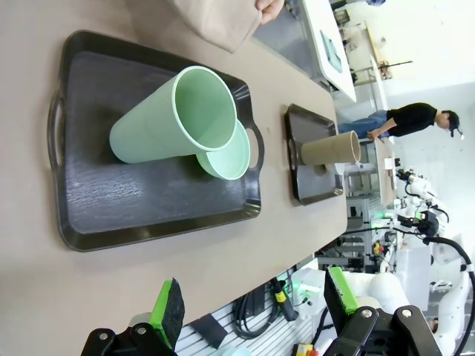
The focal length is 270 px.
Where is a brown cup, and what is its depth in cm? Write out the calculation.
Position in the image: (340, 148)
Opposite edges: (327, 138), (333, 163)
Size in pixels = √((333 − 327)² + (163 − 138)²) = 26 px
True size ≈ 6.9 cm
Distance from the camera = focal length × true size ÷ size in pixels = 270 × 6.9 ÷ 26 = 71.7 cm
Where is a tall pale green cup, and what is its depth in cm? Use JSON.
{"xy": [157, 120], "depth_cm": 24.4}
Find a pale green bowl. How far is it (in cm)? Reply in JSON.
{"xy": [228, 163], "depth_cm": 46.4}
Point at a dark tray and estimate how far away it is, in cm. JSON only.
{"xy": [114, 203], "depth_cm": 33.4}
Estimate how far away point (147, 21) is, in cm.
39.2
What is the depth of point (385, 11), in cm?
347.9
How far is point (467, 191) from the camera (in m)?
3.27
